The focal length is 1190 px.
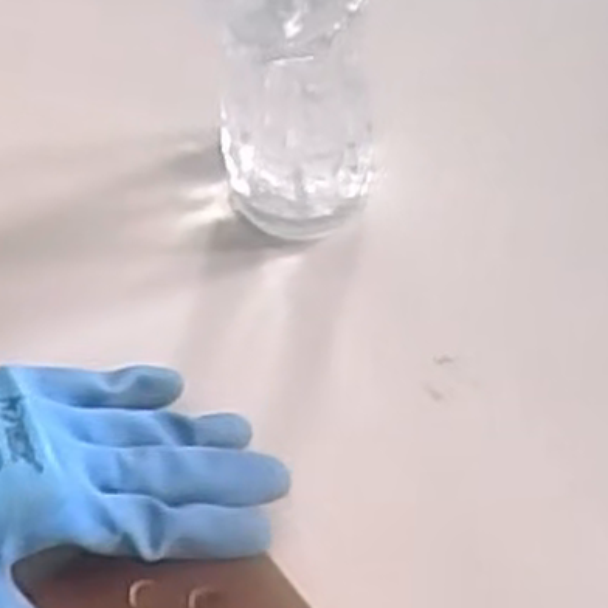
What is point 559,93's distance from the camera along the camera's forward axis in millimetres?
599

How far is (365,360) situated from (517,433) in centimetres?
7.5

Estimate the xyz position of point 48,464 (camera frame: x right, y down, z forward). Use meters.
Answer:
(-0.096, 0.061, 0.448)

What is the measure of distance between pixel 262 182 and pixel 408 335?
0.095m

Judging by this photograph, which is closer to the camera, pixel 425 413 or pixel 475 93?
pixel 425 413

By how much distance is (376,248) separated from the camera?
559 millimetres

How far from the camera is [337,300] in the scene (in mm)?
546

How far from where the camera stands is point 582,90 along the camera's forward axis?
1.963 feet

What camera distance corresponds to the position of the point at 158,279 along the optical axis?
0.555m

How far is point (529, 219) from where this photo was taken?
0.572 m

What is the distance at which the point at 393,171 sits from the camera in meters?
0.578

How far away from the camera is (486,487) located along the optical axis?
20.16 inches

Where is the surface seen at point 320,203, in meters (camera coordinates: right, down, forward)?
(0.008, -0.045, 0.551)

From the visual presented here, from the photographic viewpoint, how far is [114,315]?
0.554 metres

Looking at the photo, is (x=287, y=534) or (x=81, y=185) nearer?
(x=287, y=534)

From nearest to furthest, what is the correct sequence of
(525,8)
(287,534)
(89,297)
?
1. (287,534)
2. (89,297)
3. (525,8)

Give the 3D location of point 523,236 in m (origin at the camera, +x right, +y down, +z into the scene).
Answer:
(0.104, -0.031, 0.566)

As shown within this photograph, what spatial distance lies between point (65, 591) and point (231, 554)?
7.0 centimetres

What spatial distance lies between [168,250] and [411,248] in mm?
113

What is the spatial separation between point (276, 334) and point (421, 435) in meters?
0.079

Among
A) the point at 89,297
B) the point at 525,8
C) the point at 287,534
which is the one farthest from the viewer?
the point at 525,8

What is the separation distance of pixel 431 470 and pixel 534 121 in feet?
0.619
